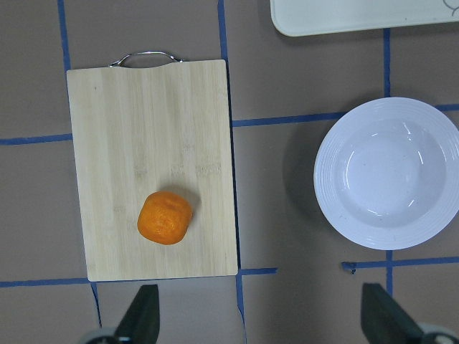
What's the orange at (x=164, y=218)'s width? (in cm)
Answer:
6.9 centimeters
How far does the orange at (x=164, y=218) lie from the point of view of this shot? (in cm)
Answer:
45.1 centimeters
